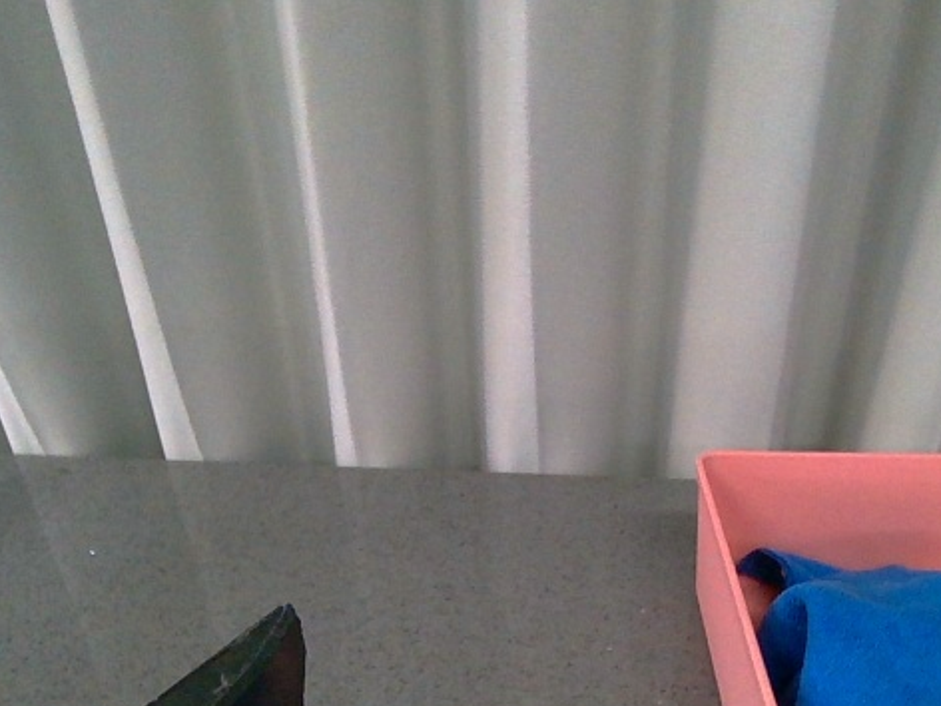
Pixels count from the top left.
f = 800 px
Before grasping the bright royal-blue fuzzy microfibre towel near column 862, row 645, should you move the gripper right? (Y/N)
Y
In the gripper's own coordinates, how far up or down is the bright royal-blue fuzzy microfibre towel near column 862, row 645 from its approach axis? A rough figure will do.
down 180 millimetres
